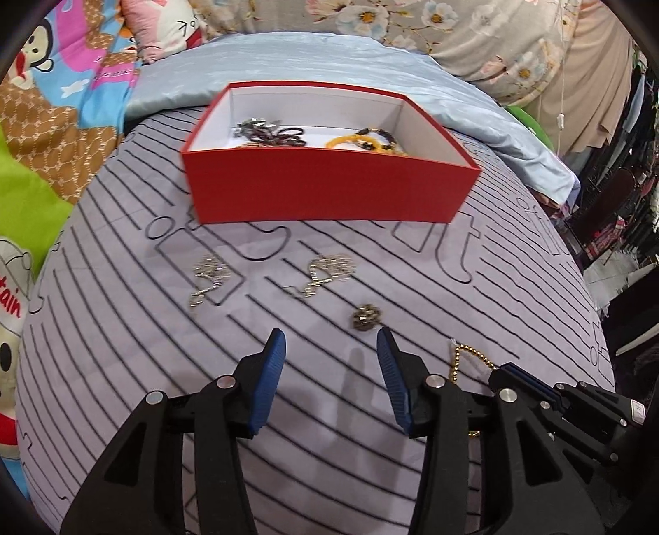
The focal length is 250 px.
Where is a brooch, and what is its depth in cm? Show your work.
Pixel: (364, 317)
Opposite edges: (351, 317), (381, 317)
Size in pixels = 381 - 351 = 30 px
True size ≈ 1.9 cm
Depth = focal length · true size / size in pixels = 250 · 1.9 / 30 = 15.8 cm
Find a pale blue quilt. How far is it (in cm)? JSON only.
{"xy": [288, 61], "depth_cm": 41.8}
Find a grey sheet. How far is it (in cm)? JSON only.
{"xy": [412, 289], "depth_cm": 18.0}
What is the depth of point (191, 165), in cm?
13.6
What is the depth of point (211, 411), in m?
0.061
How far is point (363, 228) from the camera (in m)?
0.204
